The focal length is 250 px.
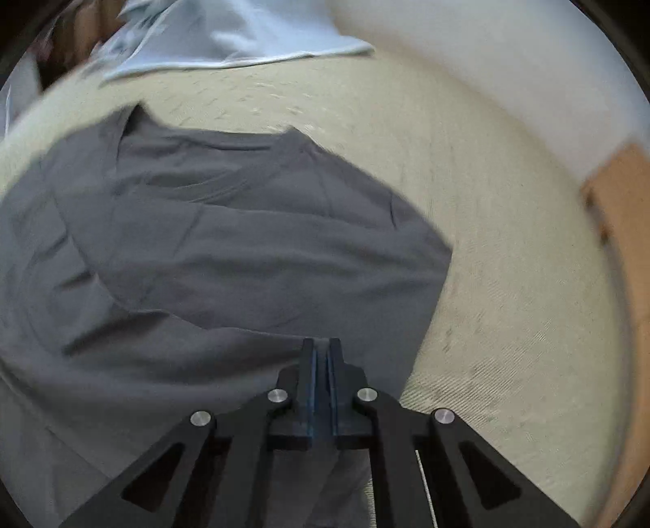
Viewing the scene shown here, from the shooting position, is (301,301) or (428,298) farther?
(428,298)

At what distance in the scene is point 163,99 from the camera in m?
0.200

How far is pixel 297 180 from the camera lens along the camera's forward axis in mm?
175

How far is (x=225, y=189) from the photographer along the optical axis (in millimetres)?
162

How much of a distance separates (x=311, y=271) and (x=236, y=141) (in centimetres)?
13.3

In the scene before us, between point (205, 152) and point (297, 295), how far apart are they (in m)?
0.142

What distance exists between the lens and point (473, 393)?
0.151 m

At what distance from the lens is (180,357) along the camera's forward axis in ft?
0.372

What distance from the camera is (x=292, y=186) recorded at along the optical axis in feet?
0.567

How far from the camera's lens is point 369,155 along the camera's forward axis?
216 mm

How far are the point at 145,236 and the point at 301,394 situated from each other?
14.2 centimetres

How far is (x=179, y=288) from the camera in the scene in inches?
5.18

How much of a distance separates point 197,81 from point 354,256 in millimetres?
318

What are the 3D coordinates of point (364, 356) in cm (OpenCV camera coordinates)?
(2.4, 4.2, 13.5)

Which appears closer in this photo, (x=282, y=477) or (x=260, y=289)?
(x=282, y=477)

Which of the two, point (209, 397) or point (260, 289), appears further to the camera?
point (260, 289)

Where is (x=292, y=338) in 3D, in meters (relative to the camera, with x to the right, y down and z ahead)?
(-0.015, 0.030, 0.129)

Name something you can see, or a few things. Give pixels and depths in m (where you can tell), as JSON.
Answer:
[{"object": "pale blue blanket", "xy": [228, 36]}, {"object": "dark grey T-shirt", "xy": [228, 252], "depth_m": 0.146}]
